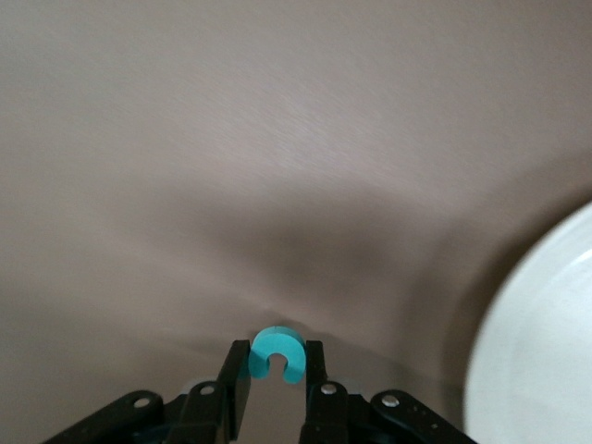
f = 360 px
What's the distance to point (76,119) from the camera position in inches?
about 6.5in
How far is point (516,31) from me, looking through this camera in inches?
about 6.0in
the depth at point (173,246) in inches?
about 6.7in
Point (441,339) — depth in inches?
about 6.7in
Give me the direct distance from point (244,83) to point (450,373). In inches, please.
about 6.5in
what depth is point (244,83) at
In inches, please.
about 6.3in
Range to point (42,125) in inches?
about 6.5in
